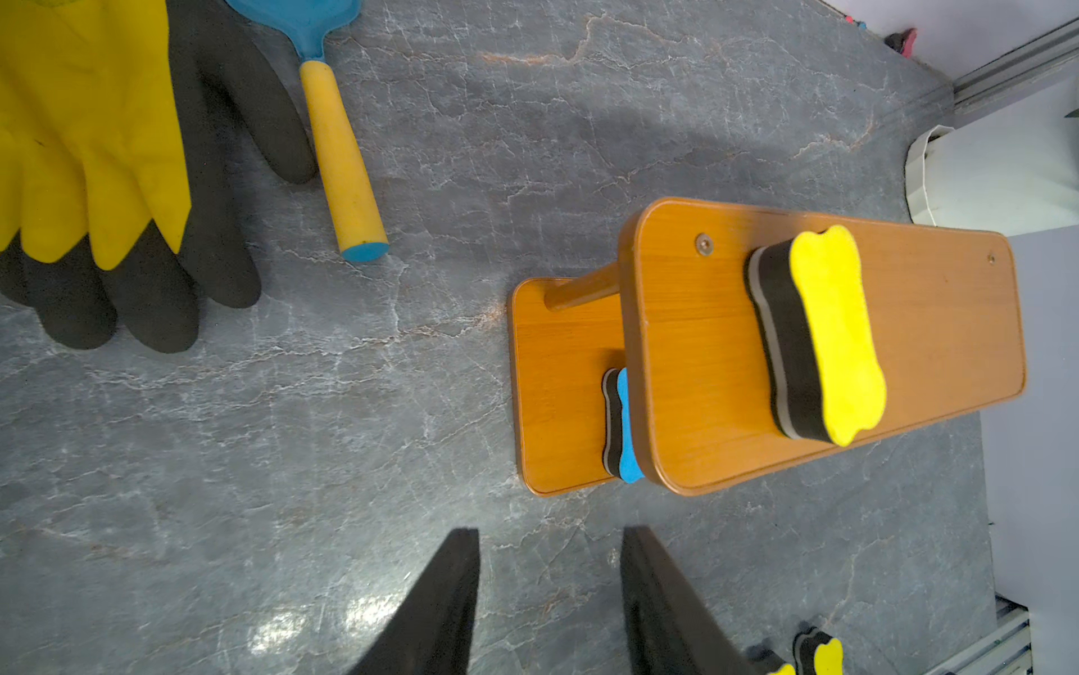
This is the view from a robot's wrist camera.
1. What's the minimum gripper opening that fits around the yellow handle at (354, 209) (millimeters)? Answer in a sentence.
The yellow handle at (354, 209) is roughly 22 millimeters across.
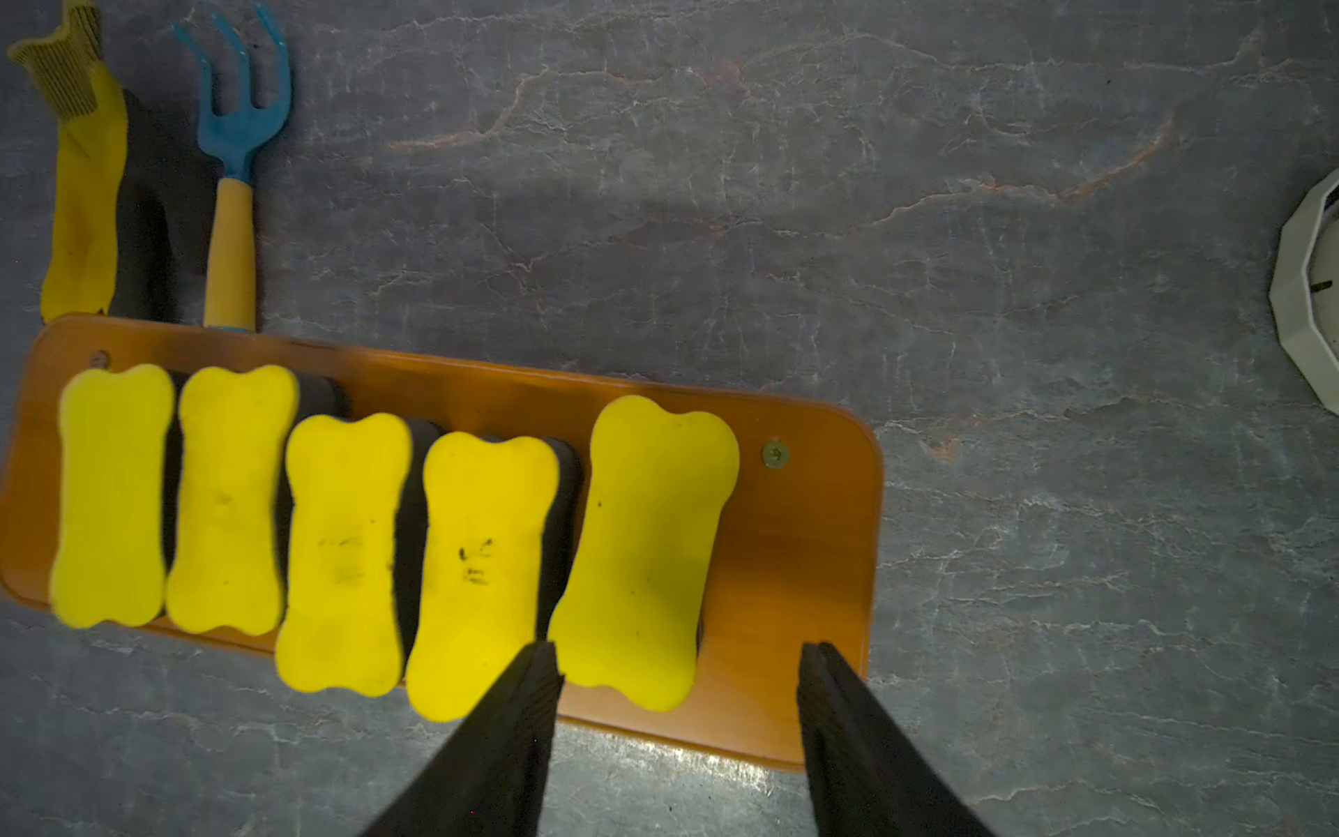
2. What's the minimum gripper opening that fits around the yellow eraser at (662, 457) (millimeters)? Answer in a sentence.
The yellow eraser at (662, 457) is roughly 33 millimeters across.
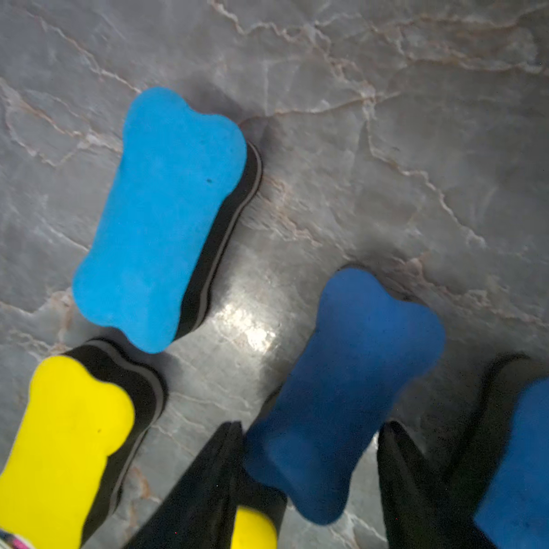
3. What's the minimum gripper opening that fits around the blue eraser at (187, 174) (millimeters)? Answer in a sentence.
The blue eraser at (187, 174) is roughly 38 millimeters across.
